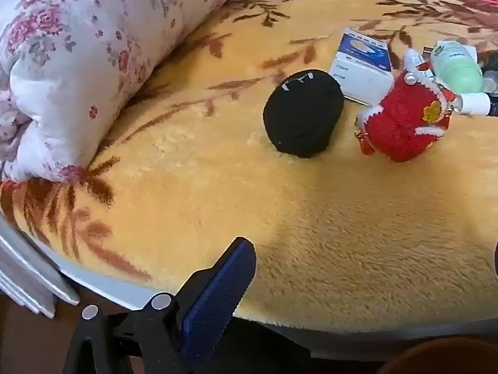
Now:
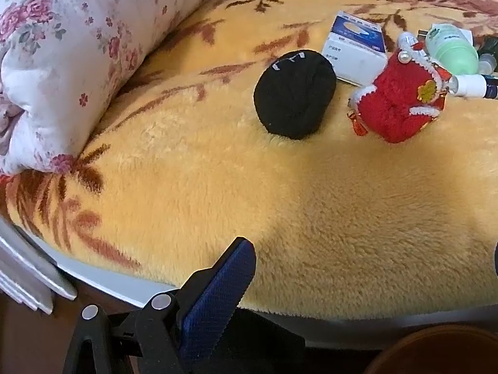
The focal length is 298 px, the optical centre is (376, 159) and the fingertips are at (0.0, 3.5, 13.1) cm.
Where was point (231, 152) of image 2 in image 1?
[241, 168]
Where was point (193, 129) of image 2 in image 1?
[203, 144]
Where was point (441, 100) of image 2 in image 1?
[445, 120]
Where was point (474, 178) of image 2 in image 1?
[478, 196]
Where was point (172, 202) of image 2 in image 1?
[183, 216]
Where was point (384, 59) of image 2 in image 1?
[391, 78]
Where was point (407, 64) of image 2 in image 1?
[412, 86]
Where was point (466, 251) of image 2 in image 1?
[470, 268]
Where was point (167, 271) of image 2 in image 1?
[177, 282]
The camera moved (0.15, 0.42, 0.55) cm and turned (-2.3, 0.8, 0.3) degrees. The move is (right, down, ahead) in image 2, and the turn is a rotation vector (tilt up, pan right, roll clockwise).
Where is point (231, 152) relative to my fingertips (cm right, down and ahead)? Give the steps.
Same point in image 1: (241, 168)
Lens distortion: too large to triangulate
Estimated depth ≈ 16.9 cm
Right of the camera ≈ -9.0 cm
Down from the camera ≈ -0.4 cm
Offset = (right, down, depth) - fingertips = (-9.0, -0.4, 16.9) - (0.0, 3.5, 13.1) = (-9.0, -3.9, 3.8) cm
If I closed now, would that point be between the fingertips? no
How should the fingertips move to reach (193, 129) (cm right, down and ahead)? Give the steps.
Same point in image 1: (203, 144)
Lens distortion: too large to triangulate
Estimated depth ≈ 18.4 cm
Right of the camera ≈ -13.2 cm
Down from the camera ≈ -2.1 cm
Offset = (right, down, depth) - fingertips = (-13.2, -2.1, 18.4) - (0.0, 3.5, 13.1) = (-13.2, -5.6, 5.3) cm
If I closed now, would that point be between the fingertips? no
